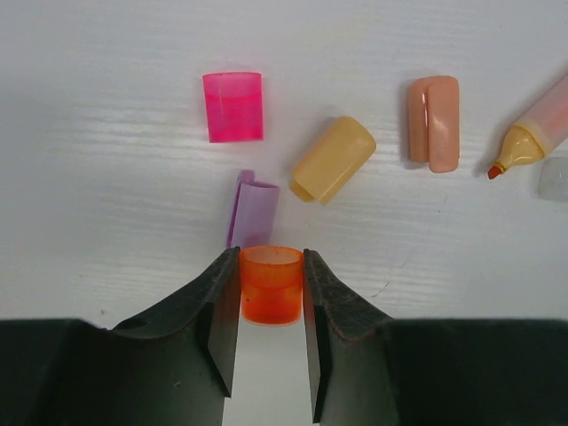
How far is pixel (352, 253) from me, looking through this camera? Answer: The depth is 18.9 cm.
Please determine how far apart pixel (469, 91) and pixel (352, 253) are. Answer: About 10.2 cm, straight-line.
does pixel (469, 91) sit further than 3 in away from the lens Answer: yes
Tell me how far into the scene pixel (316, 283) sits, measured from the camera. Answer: 10.3 cm.
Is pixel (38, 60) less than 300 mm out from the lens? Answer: yes
